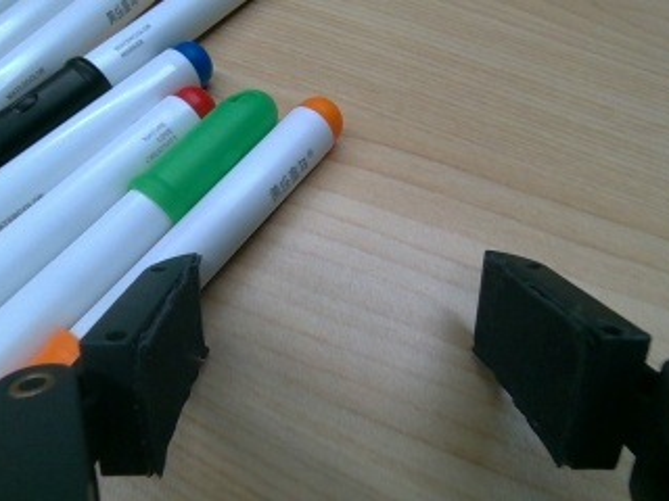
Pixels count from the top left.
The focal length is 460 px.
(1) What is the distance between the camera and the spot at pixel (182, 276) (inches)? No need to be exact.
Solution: approximately 3 in
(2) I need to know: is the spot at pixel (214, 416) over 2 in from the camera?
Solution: yep
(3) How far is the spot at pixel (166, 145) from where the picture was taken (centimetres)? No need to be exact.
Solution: approximately 12 cm
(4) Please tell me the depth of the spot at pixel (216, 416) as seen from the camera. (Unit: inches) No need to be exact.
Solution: approximately 4 in
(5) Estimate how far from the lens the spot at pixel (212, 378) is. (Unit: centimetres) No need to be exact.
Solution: approximately 10 cm
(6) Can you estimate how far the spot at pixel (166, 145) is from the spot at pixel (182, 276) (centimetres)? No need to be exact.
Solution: approximately 6 cm
